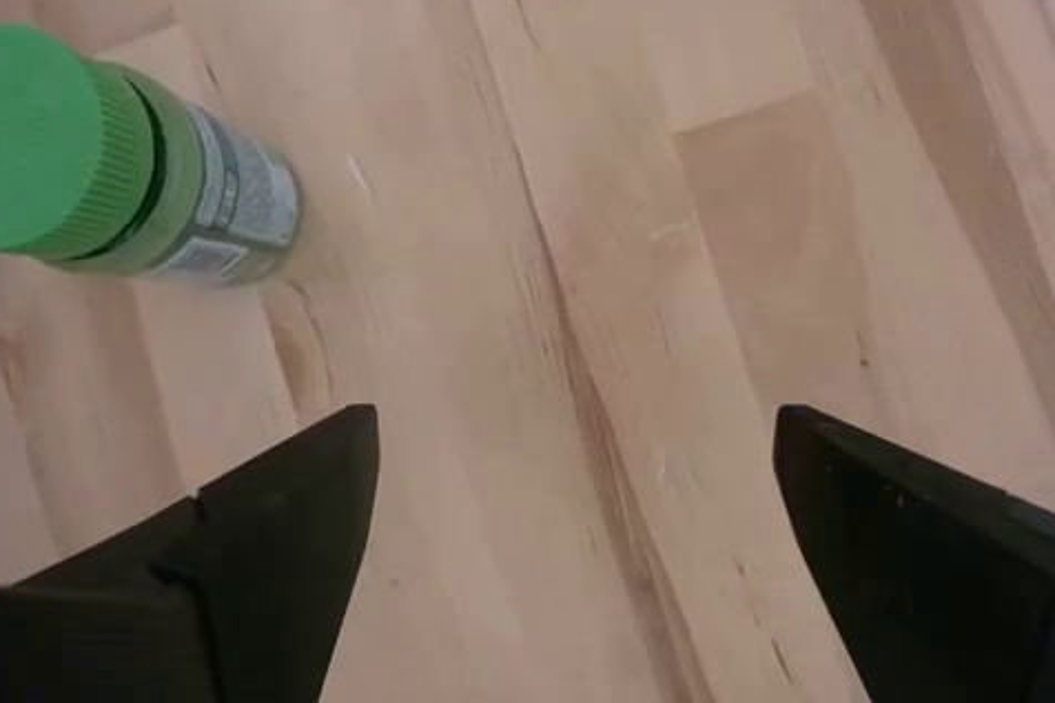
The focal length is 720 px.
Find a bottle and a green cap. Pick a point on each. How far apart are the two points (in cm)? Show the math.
Bottle: at (63, 167), depth ~ 13.1 cm
Green cap: at (23, 136), depth ~ 13.1 cm
Offset across the image ~ 1.0 cm
Depth offset = 13.1 - 13.1 = 0.0 cm
Total distance = sqrt(offset across the image**2 + depth offset**2) = sqrt(1.0**2 + 0.0**2) = 1.0 cm
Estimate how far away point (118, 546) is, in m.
0.064
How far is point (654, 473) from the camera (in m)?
0.216
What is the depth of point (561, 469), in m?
0.218
